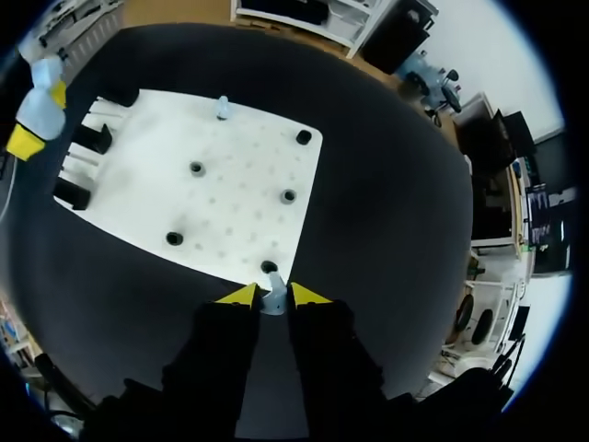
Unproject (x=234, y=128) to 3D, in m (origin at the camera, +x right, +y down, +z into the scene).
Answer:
(-0.045, -0.082, 0.168)

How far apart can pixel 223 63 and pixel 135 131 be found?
133 mm

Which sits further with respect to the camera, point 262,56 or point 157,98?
point 262,56

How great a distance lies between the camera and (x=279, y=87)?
19.2 centimetres

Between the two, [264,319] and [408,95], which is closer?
[264,319]

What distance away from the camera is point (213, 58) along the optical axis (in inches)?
7.07

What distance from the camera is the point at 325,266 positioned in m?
0.179

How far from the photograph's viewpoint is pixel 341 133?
0.201 meters

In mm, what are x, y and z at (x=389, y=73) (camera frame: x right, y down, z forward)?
(1046, -1381, 1299)

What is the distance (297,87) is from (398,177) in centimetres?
16.8

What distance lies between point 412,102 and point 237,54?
6.076 ft

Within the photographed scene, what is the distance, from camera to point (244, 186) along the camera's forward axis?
16.5 centimetres

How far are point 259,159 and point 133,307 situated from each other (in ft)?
0.625

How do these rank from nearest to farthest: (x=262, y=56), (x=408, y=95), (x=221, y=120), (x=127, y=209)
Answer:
(x=127, y=209) < (x=221, y=120) < (x=262, y=56) < (x=408, y=95)

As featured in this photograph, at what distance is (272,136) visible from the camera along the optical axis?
176mm

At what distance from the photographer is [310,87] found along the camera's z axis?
0.202 meters

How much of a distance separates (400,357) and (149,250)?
34.6 centimetres

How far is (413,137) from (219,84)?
283 mm

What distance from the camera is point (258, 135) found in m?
0.173

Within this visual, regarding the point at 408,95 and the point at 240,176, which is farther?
the point at 408,95

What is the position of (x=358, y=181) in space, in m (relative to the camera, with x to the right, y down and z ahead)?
(0.082, -0.036, 0.198)

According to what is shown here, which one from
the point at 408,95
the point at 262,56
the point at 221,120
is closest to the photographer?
the point at 221,120

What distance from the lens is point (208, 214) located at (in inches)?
6.12
